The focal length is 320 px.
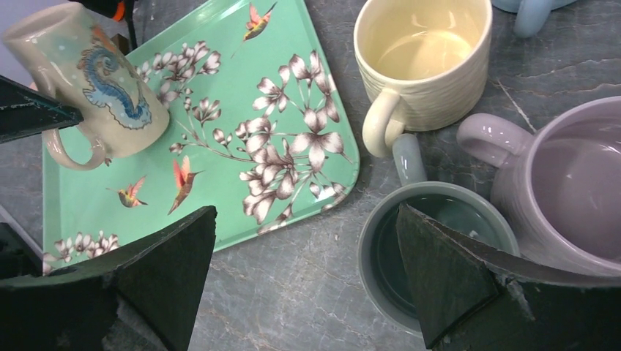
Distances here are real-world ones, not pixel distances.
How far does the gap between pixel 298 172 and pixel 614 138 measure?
0.247 m

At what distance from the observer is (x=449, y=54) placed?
279 mm

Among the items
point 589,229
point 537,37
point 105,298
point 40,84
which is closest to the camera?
point 105,298

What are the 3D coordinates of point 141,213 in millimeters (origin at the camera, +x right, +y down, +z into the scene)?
(-207, 46, 390)

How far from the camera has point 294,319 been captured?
29.5cm

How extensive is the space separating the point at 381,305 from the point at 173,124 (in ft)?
1.084

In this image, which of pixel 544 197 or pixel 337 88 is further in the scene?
pixel 337 88

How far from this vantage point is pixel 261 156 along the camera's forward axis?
1.110 feet

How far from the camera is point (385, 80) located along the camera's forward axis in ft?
0.713

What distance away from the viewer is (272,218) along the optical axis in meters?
0.319

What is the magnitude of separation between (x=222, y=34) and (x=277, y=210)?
24.0 cm

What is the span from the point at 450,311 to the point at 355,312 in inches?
7.80

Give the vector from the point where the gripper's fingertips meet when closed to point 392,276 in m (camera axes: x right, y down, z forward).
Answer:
(0.071, 0.067, 0.112)

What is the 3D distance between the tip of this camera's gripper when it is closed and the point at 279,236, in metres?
0.176

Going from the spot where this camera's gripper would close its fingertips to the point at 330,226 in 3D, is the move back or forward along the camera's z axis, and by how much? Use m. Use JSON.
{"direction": "forward", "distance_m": 0.149}

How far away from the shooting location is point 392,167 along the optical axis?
0.288m

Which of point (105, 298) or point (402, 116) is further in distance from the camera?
point (402, 116)

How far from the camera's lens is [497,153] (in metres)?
0.232

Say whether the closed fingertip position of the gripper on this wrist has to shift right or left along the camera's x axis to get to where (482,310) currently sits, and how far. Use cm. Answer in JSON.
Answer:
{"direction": "right", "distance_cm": 4.3}

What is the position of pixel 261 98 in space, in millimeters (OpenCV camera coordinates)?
(-54, -88, 354)

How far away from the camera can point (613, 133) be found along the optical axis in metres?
0.215

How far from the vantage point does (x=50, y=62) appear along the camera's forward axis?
0.279 m

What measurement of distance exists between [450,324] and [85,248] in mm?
472

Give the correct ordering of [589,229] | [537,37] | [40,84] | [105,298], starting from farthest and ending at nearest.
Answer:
[40,84] → [537,37] → [589,229] → [105,298]

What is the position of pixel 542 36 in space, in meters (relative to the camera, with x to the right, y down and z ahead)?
(0.194, -0.116, 0.261)

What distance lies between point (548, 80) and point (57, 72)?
423 mm

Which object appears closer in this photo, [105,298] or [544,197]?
[105,298]
